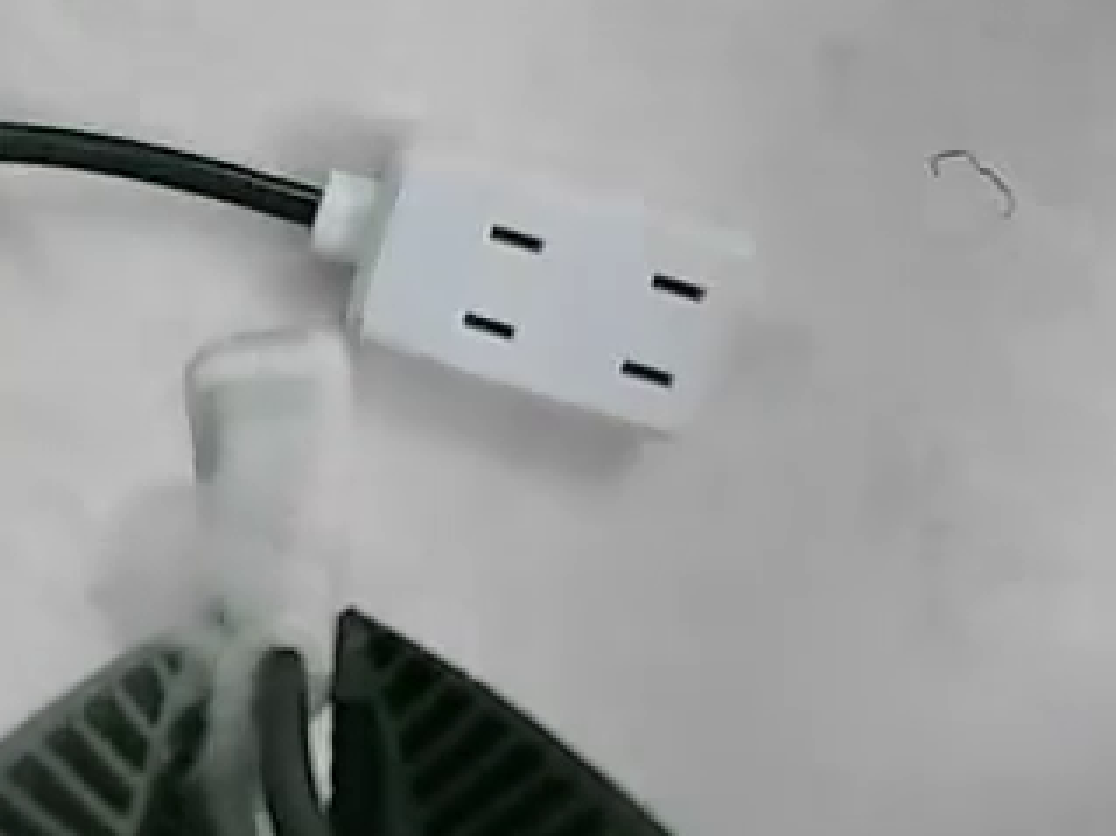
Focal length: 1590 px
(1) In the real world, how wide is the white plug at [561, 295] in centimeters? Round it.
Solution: 3cm
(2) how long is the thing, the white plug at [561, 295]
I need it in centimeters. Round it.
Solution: 6cm
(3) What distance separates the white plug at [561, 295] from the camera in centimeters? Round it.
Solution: 22cm
